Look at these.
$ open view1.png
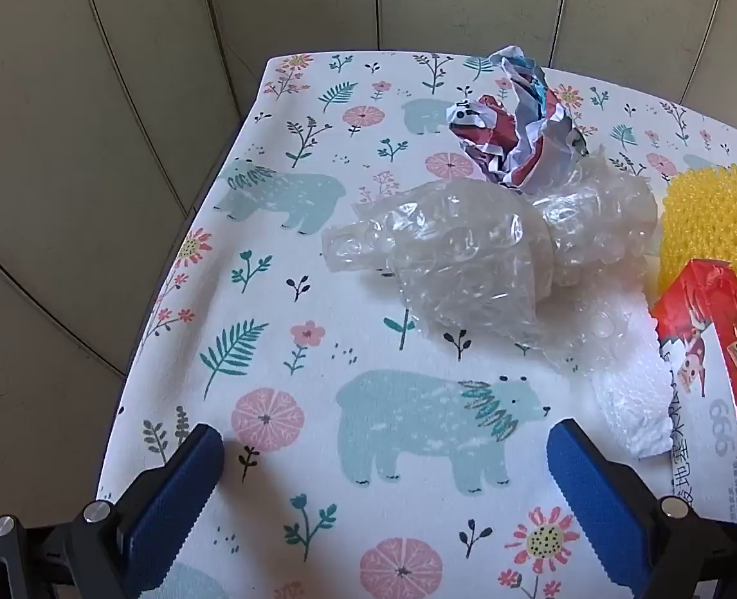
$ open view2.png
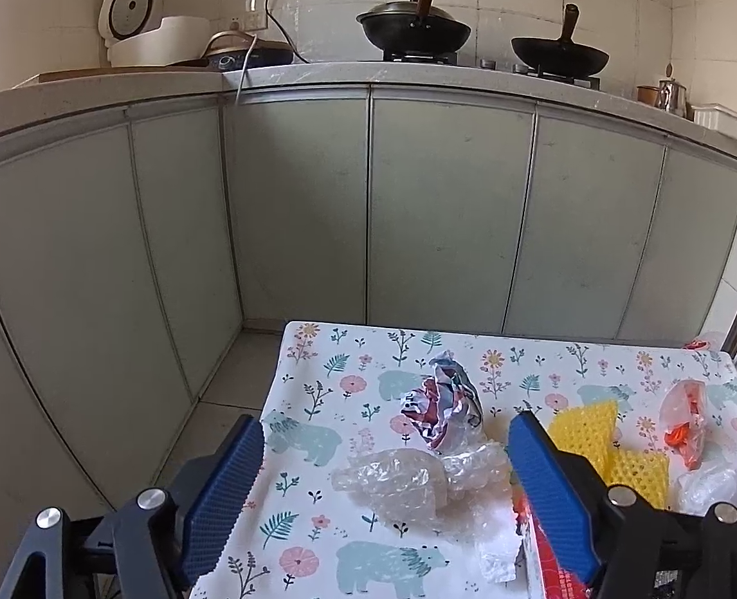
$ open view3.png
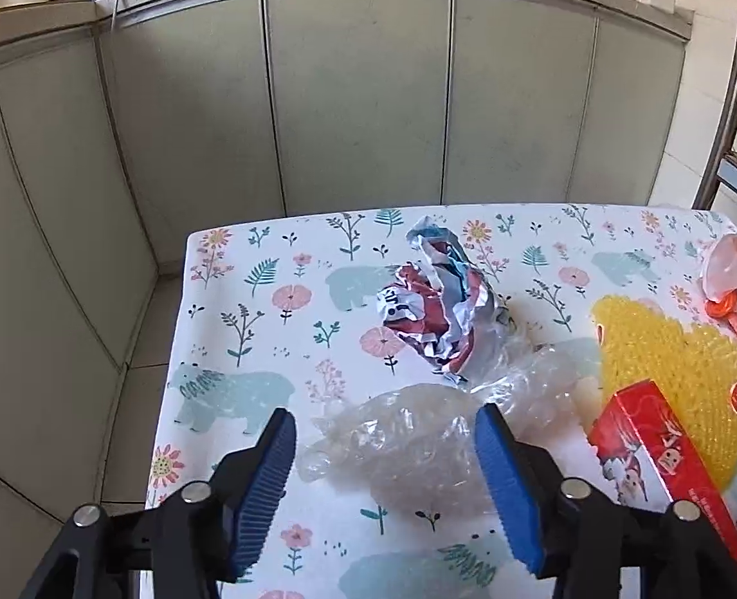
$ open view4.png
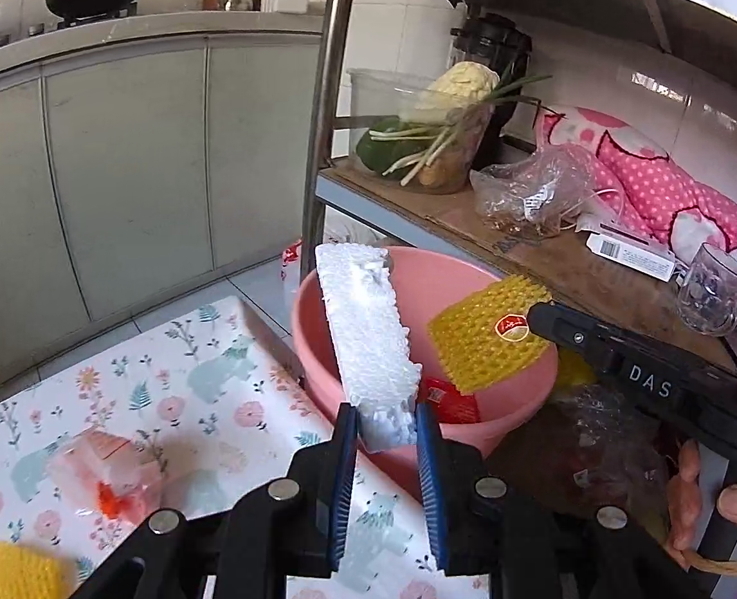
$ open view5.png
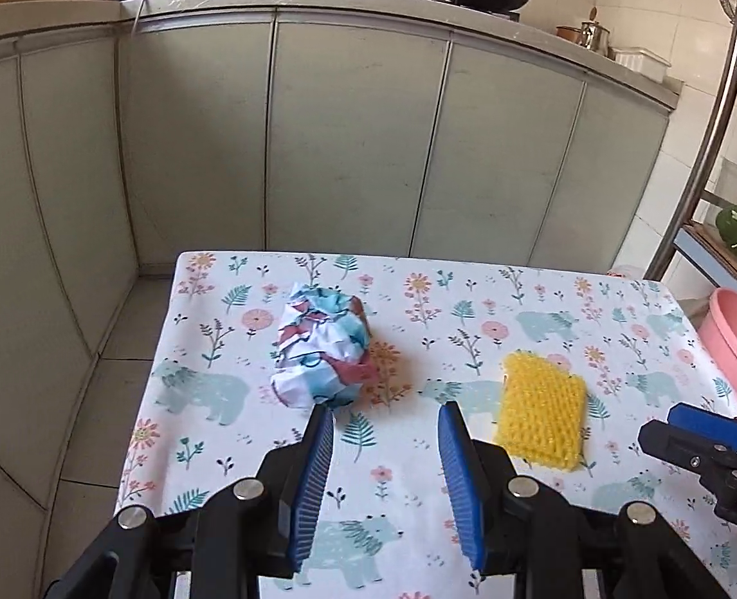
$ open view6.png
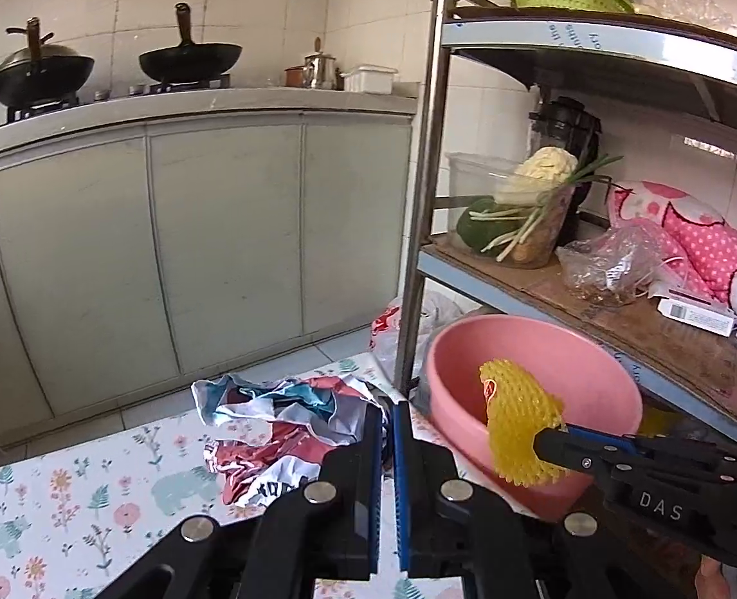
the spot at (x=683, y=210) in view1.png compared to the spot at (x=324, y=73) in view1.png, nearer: spot at (x=683, y=210) in view1.png
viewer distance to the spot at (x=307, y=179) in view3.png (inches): 36.2
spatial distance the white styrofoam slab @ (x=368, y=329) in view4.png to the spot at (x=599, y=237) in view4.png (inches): 17.6
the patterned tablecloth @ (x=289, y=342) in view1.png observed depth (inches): 5.3
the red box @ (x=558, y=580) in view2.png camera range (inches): 5.8
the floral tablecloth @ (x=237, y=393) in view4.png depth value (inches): 11.1
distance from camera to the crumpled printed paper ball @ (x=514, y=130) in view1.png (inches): 5.2
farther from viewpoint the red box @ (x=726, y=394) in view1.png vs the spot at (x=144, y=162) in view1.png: spot at (x=144, y=162) in view1.png
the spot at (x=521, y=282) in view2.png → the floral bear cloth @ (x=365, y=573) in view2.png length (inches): 38.7
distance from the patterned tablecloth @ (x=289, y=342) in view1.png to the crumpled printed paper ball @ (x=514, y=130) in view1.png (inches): 4.5
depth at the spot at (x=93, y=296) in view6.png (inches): 30.3
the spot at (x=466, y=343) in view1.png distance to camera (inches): 5.2
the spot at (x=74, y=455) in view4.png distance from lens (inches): 6.1
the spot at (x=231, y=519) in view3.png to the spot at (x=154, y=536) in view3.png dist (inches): 0.7
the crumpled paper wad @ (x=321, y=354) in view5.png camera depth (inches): 8.0
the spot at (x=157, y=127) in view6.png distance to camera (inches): 28.6
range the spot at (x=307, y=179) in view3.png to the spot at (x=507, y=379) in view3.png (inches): 34.2
